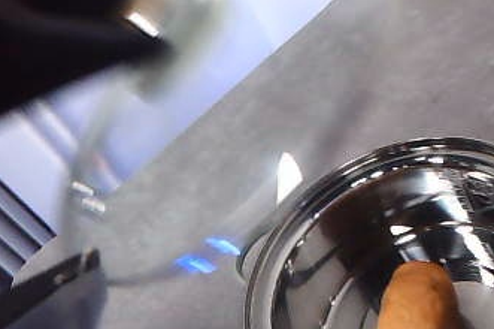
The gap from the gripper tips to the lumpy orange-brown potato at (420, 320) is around 13.4 in.
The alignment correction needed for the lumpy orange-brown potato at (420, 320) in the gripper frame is 2.1 in to the right and 8.2 in down.
